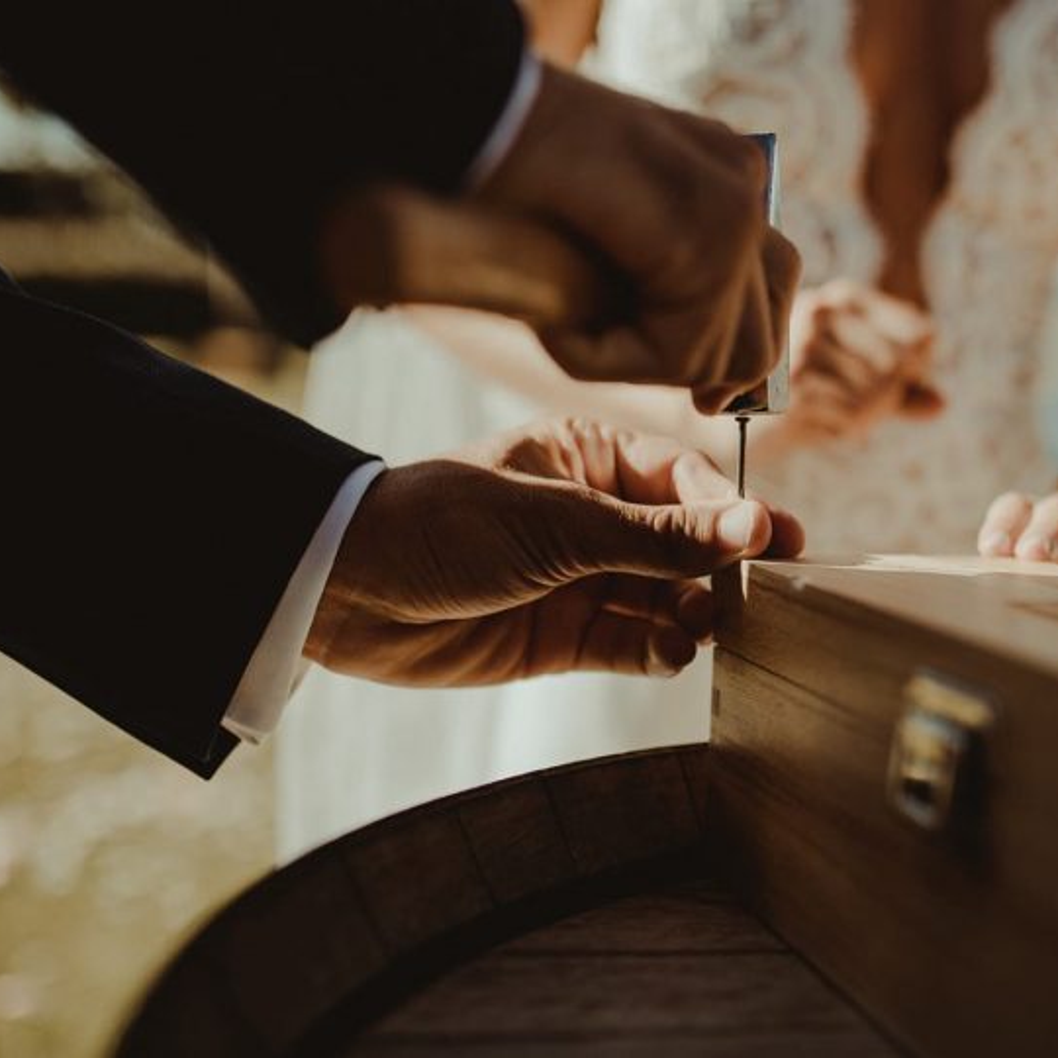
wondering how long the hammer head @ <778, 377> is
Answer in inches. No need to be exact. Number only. 3
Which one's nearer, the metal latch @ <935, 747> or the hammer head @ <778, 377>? metal latch
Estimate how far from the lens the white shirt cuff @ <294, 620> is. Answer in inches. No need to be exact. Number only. 17
